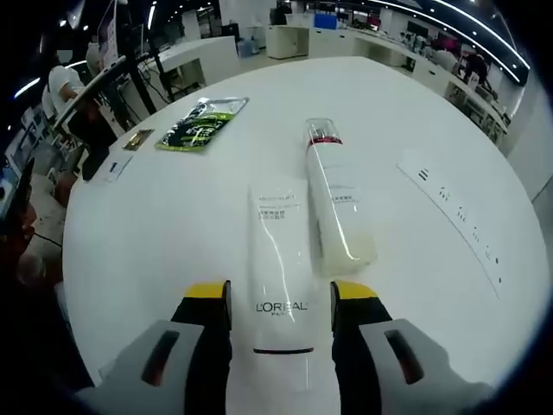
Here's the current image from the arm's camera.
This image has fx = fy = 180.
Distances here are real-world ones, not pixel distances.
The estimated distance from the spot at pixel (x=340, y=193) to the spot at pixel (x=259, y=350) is 13.0 centimetres.
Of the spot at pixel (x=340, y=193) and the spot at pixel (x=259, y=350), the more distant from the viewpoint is the spot at pixel (x=340, y=193).
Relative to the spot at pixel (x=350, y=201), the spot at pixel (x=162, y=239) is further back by 2.8 centimetres.
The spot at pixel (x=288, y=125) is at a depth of 24.6 centimetres.
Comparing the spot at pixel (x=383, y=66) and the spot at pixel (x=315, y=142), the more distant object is the spot at pixel (x=383, y=66).
